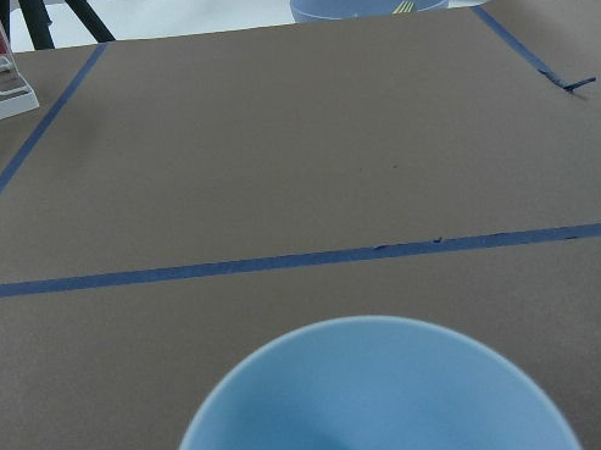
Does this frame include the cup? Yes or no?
Yes

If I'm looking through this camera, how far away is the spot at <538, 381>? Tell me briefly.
The spot at <538, 381> sits about 21.5 centimeters away.

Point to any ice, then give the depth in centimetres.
I can't tell, because I don't see any ice.

